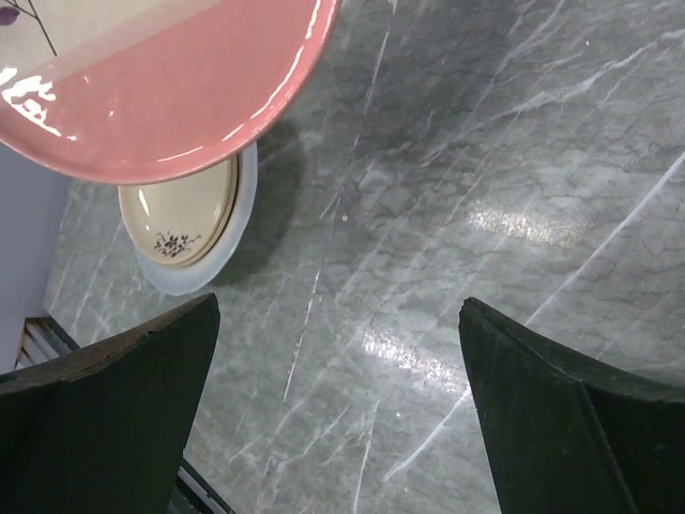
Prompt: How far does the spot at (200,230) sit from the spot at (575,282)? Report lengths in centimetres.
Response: 27.9

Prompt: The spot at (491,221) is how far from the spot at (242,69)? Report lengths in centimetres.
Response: 15.3

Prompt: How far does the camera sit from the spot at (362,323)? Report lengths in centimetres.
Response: 28.5

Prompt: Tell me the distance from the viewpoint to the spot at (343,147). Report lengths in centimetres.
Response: 31.1

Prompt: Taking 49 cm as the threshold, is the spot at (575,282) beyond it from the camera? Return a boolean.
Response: false

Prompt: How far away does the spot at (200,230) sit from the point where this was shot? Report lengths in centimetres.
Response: 35.2

